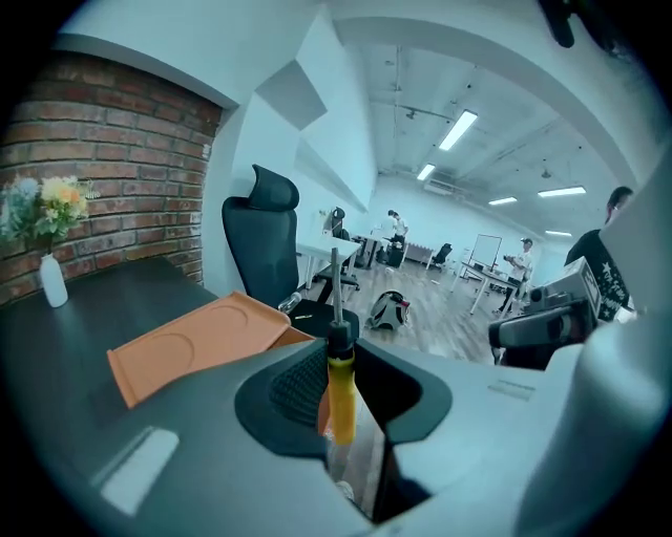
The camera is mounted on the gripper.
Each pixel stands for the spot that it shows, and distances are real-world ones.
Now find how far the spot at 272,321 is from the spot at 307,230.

1.427 metres

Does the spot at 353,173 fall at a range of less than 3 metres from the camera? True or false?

true

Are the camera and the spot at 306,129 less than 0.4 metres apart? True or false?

false

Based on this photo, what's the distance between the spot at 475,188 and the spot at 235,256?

6.270 metres

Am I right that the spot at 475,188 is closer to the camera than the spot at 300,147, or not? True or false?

false

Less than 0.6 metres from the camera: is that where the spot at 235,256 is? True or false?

true

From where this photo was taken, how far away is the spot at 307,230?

1.577 metres

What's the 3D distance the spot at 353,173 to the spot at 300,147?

1.388 metres

